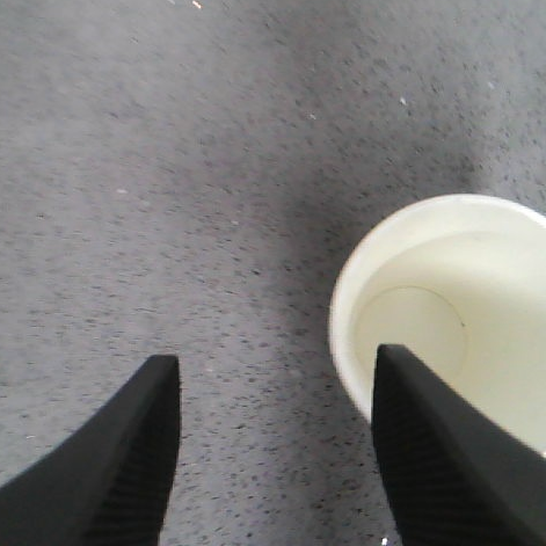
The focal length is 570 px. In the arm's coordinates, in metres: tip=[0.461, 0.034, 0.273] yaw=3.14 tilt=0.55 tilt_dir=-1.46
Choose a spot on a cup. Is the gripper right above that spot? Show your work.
Cup: at (473, 320)
Going straight down, the gripper lands at: (291, 358)
Error right in the image: about 0.086 m
Error up in the image: about 0.019 m
Image right, in the arm's axes = (cos(yaw), sin(yaw)) = (cos(3.14), sin(3.14)) = (-1.000, 0.002)
Image up, in the arm's axes = (-sin(yaw), cos(yaw)) = (-0.002, -1.000)
Move = error right * image right + error up * image up = 0.086 * (-1.000, 0.002) + 0.019 * (-0.002, -1.000) = (-0.086, -0.019) m
Goal = tip + move = (0.461, 0.034) + (-0.086, -0.019) = (0.375, 0.015) m
Length of the move = sqrt((-0.086)^2 + (-0.019)^2) = 0.088 m
Lined up (within 0.02 m)? 0.088 >= 0.02, so no
